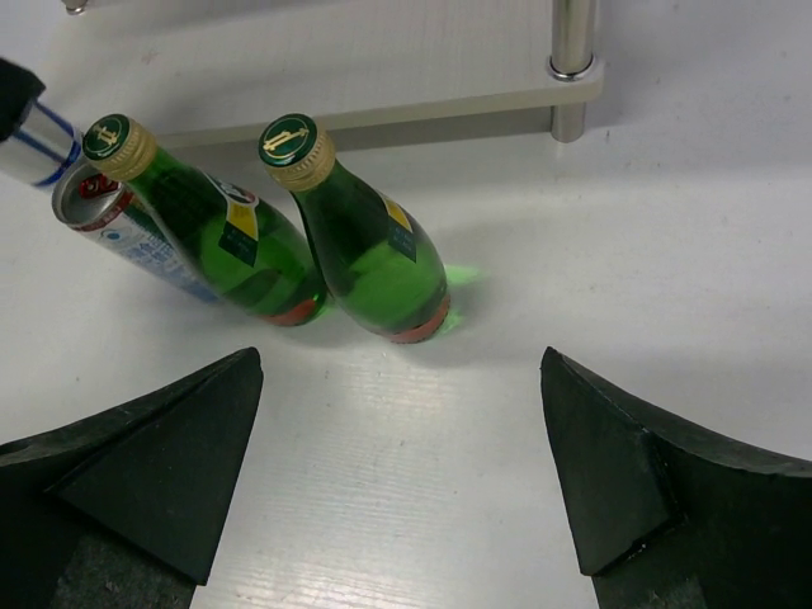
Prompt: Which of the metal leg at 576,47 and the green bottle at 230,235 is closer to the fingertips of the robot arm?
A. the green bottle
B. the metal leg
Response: A

